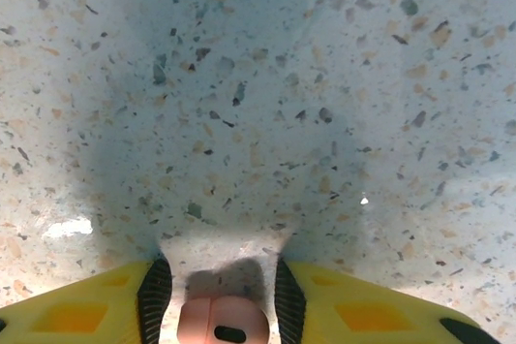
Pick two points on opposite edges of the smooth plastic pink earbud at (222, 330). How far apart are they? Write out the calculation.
Physical size ≈ 2.1 cm
Endpoints: (177, 330), (268, 330)
Size in the image = 268 - 177 = 91 px
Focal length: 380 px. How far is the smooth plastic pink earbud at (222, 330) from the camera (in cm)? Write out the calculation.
Distance from the camera = focal length · physical size / size in the image = 380 · 2.1 / 91 = 8.8 cm
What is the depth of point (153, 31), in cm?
7.1
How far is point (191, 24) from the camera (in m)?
0.070
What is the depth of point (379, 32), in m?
0.070
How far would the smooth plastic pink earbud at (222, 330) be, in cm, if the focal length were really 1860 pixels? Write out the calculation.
Distance from the camera = focal length · physical size / size in the image = 1860 · 2.1 / 91 = 42.9 cm
